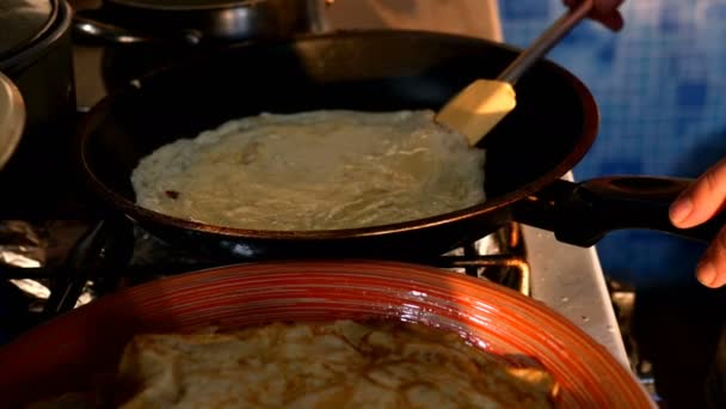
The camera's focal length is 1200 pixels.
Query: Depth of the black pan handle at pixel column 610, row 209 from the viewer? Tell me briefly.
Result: Estimated at 0.581 metres.
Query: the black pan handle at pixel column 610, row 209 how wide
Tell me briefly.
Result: Close to 0.027 metres.
